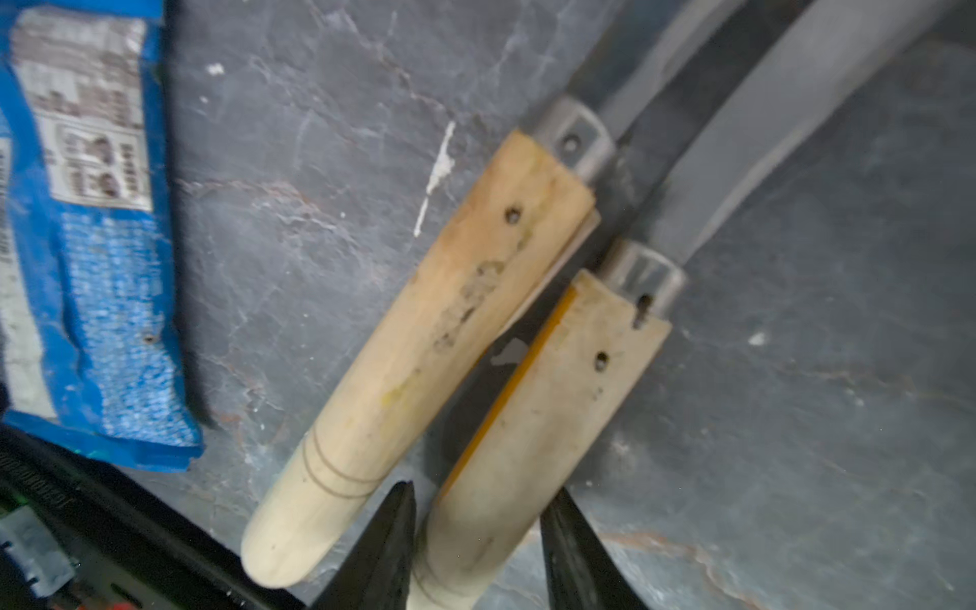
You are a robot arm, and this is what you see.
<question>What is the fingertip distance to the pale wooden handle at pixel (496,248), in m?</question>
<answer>The pale wooden handle at pixel (496,248) is located 0.07 m from the end effector's fingertips.</answer>
